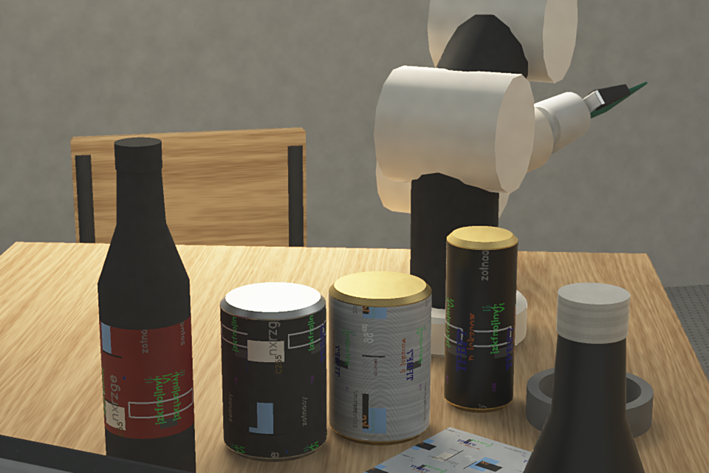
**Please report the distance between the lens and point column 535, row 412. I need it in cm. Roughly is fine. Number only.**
103

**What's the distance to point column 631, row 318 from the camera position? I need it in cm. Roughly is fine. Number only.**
127

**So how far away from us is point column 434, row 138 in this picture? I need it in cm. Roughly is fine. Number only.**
114

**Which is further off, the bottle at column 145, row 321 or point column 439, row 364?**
point column 439, row 364

